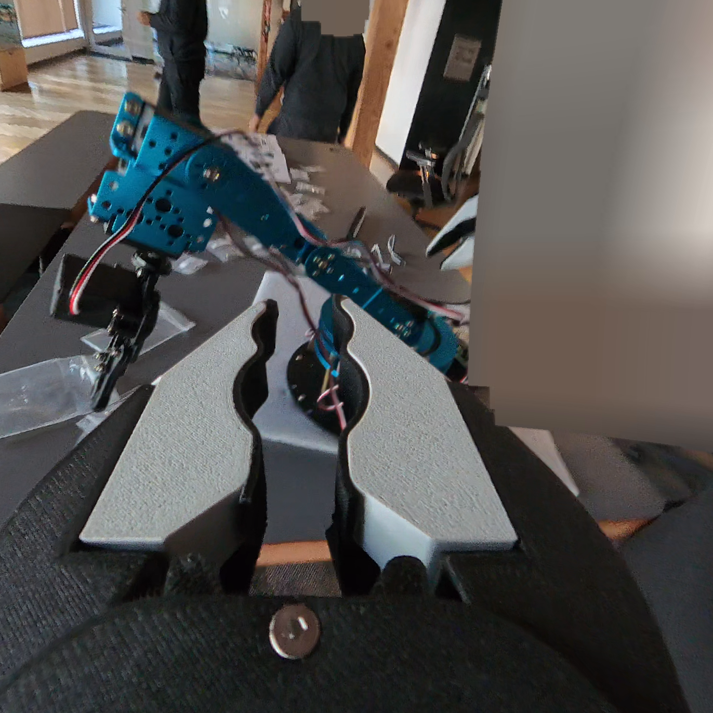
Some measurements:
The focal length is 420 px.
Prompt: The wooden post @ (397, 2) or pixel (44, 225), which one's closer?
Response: pixel (44, 225)

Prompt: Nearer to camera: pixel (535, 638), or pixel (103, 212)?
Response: pixel (535, 638)

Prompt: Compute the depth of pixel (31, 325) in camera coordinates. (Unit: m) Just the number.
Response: 0.371

